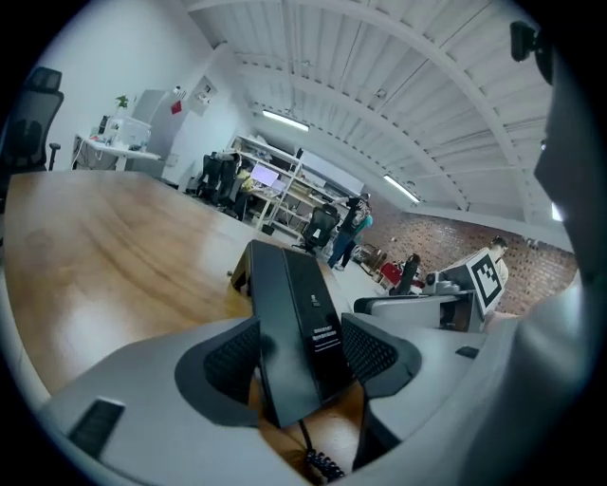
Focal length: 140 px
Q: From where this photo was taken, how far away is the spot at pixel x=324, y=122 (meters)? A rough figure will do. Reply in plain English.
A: I'd estimate 2.7 metres.
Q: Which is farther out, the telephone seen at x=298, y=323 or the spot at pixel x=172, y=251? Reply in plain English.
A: The spot at pixel x=172, y=251 is deeper.
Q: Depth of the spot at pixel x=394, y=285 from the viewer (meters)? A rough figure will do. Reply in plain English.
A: That's 2.5 metres.
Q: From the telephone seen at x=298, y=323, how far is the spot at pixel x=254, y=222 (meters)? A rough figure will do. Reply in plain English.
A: Roughly 3.1 metres.
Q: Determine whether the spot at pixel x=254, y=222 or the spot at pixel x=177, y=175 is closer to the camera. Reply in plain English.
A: The spot at pixel x=177, y=175 is closest.
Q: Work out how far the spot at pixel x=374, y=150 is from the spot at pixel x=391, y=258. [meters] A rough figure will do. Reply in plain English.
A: Roughly 3.0 metres in a straight line.
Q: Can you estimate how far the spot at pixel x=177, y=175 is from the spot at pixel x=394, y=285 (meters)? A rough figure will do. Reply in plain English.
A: Straight line: 4.5 metres.
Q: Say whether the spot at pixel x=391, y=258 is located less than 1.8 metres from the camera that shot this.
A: no
